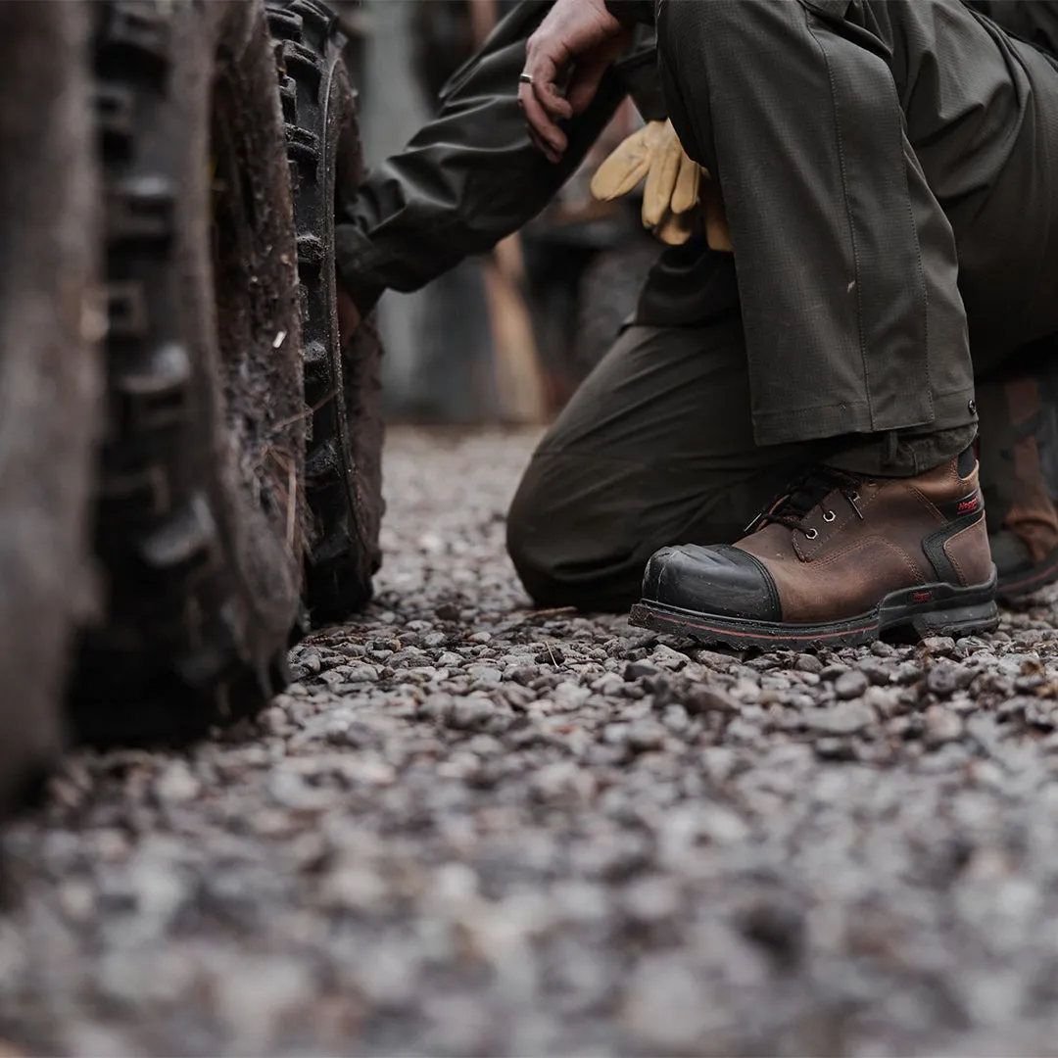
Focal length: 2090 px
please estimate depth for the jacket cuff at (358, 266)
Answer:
1.913 meters
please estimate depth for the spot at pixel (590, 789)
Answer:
1.297 meters
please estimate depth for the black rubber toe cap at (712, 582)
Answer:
1.677 meters
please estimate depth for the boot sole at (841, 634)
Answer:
1.714 meters
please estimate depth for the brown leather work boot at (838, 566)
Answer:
1.727 meters
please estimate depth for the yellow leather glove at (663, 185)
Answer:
1.888 meters
